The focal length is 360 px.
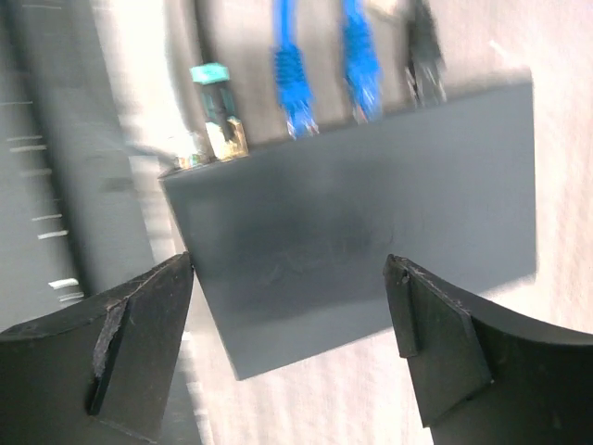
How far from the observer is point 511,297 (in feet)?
0.712

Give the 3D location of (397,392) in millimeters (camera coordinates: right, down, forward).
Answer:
(61, 104, 221)

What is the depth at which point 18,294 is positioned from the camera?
0.528ft

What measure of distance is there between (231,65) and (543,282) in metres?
0.215

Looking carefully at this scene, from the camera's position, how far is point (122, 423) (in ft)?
0.295

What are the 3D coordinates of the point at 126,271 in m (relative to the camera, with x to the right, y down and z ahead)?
(-0.081, 0.023, 0.170)

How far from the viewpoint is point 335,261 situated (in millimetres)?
161

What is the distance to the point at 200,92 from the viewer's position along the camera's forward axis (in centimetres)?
15.3

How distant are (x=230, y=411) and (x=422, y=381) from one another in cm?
13.2

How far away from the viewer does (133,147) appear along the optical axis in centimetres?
15.5

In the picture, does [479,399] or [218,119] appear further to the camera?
[218,119]

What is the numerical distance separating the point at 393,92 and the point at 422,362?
11.9 centimetres

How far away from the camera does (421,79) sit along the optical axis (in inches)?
6.68

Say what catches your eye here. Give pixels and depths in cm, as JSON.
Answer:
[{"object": "flat dark-grey switch", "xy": [371, 185], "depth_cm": 15.5}, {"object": "blue plug", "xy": [295, 88], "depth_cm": 15.6}]

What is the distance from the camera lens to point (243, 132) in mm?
161

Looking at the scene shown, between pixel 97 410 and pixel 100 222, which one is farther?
pixel 100 222

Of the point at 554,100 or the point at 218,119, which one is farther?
the point at 554,100

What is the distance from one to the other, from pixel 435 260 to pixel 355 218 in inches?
1.82
